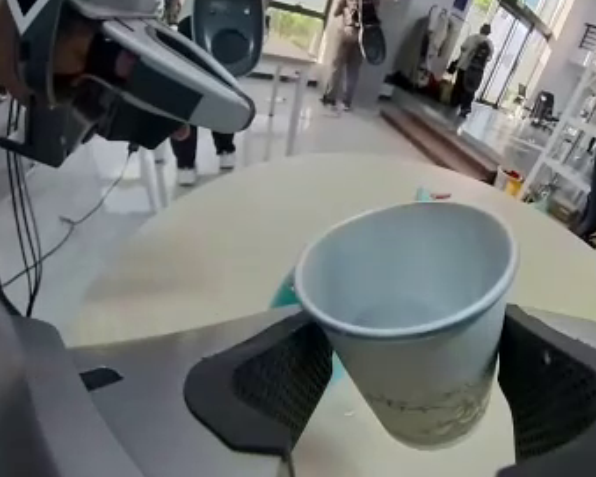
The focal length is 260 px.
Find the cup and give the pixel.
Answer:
[414,310]

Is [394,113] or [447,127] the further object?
[394,113]

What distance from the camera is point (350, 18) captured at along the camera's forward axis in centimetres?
267.1

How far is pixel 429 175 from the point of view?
1.933 feet

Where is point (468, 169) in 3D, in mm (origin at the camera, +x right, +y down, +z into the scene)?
(1688, -663, 2238)

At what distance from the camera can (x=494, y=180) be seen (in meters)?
2.092

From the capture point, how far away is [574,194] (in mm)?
1648

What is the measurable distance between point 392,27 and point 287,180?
3848mm

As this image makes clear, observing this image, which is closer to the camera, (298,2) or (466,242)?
(466,242)

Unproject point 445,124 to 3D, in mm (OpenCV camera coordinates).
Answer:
(1888, -1512, 2922)

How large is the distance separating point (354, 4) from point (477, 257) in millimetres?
3814

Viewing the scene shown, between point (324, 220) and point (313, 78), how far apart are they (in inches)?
167.11

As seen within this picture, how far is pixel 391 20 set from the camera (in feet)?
9.021

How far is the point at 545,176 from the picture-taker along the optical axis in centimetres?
156.2

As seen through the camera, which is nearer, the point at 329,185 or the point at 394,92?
the point at 329,185

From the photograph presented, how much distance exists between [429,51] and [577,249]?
4340 millimetres

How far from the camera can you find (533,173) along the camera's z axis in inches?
55.31

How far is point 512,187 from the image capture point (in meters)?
1.747
